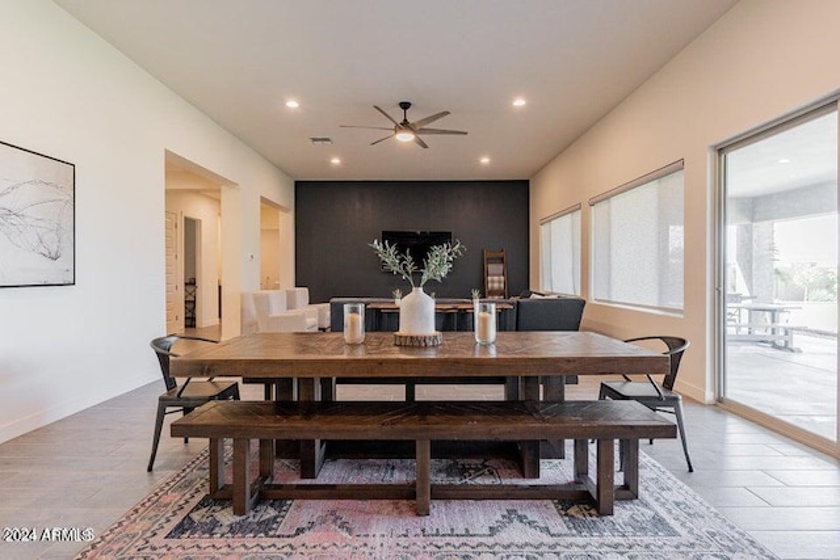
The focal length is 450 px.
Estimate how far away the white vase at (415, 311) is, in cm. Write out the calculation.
Edges: (417, 287), (417, 335)
Actual size ≈ 25.2 cm
Apparent size = 335 − 287 = 48 px
Distance = focal length × actual size / apparent size = 450 × 25.2 / 48 = 236.2 cm
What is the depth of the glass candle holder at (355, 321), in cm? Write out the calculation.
Edges: (354, 302), (354, 344)
Actual size ≈ 22.0 cm
Apparent size = 344 − 302 = 42 px
Distance = focal length × actual size / apparent size = 450 × 22.0 / 42 = 235.7 cm
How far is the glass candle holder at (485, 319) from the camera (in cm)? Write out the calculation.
Edges: (484, 301), (484, 344)
Actual size ≈ 22.4 cm
Apparent size = 344 − 301 = 43 px
Distance = focal length × actual size / apparent size = 450 × 22.4 / 43 = 234.4 cm
